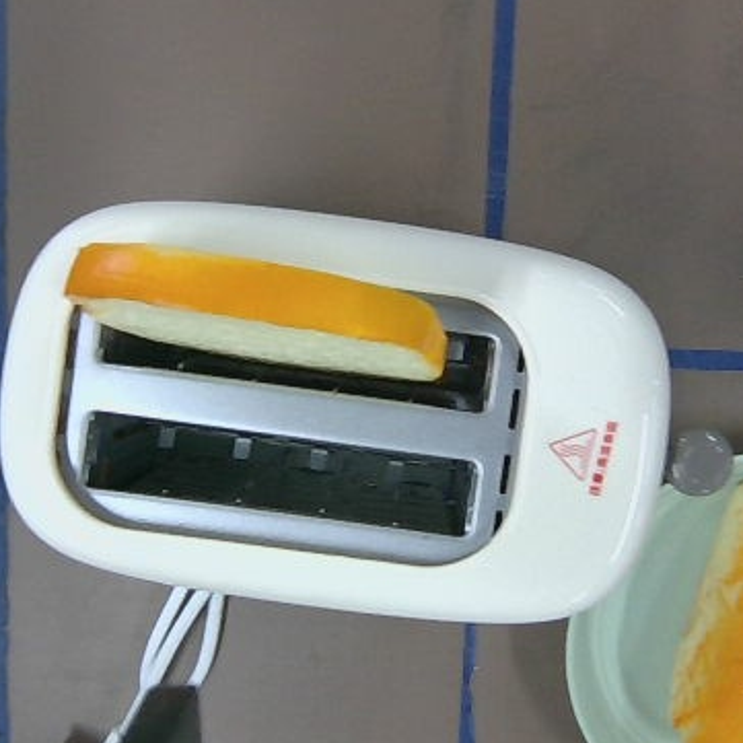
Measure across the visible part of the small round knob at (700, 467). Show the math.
Actual size ≈ 2.2 cm
Edge pixels: (700, 431), (700, 494)
Apparent size = 494 - 431 = 63 px
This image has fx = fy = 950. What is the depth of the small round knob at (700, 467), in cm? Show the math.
Distance = focal length × actual size / apparent size = 950 × 2.2 / 63 = 33.2 cm
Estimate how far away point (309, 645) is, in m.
0.495
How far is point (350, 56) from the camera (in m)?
0.462
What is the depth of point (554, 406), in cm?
31.3
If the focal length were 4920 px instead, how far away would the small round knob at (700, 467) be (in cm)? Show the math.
Distance = focal length × actual size / apparent size = 4920 × 2.2 / 63 = 171.8 cm
